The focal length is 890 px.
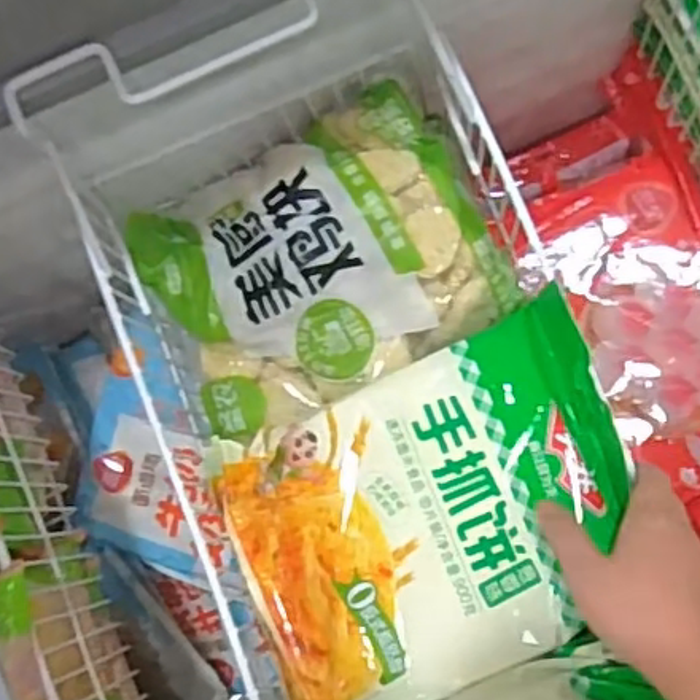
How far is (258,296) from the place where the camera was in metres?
0.64

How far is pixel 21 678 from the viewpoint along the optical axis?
1.786 ft

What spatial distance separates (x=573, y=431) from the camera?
566 millimetres

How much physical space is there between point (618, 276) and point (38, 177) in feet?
1.52

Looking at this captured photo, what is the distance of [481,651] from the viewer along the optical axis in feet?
1.83

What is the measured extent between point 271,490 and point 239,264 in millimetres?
167

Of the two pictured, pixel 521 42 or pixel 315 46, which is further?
pixel 521 42

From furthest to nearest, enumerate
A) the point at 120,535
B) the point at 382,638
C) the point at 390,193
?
the point at 120,535
the point at 390,193
the point at 382,638

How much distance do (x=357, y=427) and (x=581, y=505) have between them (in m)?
0.15

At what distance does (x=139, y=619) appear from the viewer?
0.79 metres

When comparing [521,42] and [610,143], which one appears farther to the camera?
[610,143]

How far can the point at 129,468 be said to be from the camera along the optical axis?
0.77 m

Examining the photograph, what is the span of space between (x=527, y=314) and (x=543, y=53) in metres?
0.25

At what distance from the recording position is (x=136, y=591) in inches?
31.79

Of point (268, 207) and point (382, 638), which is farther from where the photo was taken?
point (268, 207)

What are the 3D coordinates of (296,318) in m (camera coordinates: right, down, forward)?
(-0.038, -0.022, 0.637)

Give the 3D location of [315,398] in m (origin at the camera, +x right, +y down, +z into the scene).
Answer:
(-0.025, 0.036, 0.653)

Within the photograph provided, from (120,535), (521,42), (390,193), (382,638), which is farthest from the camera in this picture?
(120,535)

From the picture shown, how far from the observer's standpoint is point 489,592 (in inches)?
22.20

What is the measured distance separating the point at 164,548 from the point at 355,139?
0.38 m

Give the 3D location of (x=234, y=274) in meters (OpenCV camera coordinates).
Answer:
(-0.083, -0.054, 0.651)

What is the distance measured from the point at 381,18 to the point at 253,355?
0.24 meters

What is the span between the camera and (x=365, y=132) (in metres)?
0.62
